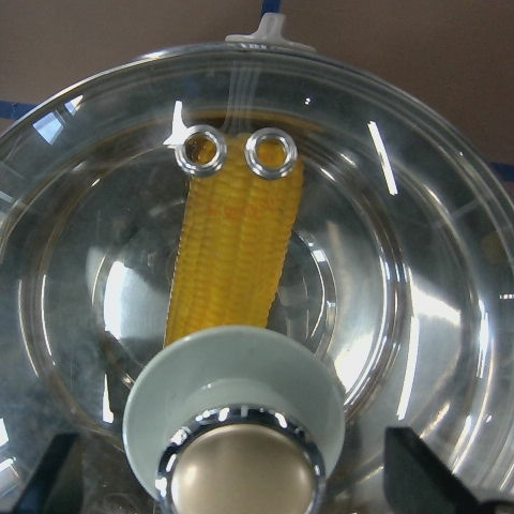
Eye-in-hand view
Q: How far laterally do the gripper fingers have to travel to be aligned with the corn at (240, 214)?
A: Approximately 0.9 cm to the right.
Q: Could you work out how far sideways the hand needs to shift to line up with the pot at (35, 302)?
A: My estimate is 8.7 cm to the left.
Q: Based on the wrist camera, what up or down move of the end effector aligns it with the corn at (240, 214)?
A: Moving 7.2 cm up aligns it.
Q: In the wrist camera image, does the gripper need to move up or down to point straight at the pot at (35, 302)?
A: Should be up.
Q: How far must the end effector move forward until its tips are level with the pot at (35, 302)?
A: Roughly 8.1 cm ahead of the tips.
Q: How far into the scene is the corn at (240, 214), counting from the camera?
A: Maybe 21.5 cm.
